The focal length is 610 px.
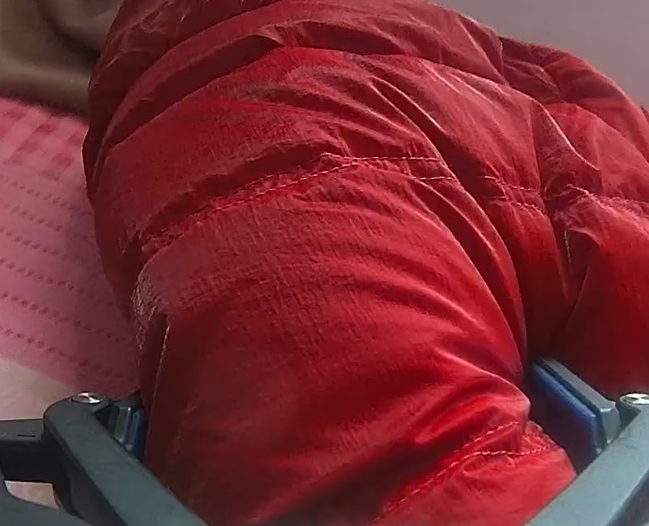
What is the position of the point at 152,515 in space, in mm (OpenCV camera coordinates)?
(-22, 32, 70)

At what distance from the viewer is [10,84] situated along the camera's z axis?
37.9 centimetres

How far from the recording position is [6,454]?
0.09 metres

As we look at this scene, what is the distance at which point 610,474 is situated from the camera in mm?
76

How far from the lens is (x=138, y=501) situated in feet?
0.24

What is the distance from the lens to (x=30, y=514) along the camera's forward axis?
0.07 metres

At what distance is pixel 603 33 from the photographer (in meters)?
0.47

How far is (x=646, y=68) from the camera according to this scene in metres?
0.48

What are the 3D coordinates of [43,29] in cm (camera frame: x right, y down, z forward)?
(-21.9, -17.5, 41.2)

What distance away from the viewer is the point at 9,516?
0.06 m

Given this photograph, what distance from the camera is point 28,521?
0.06 m
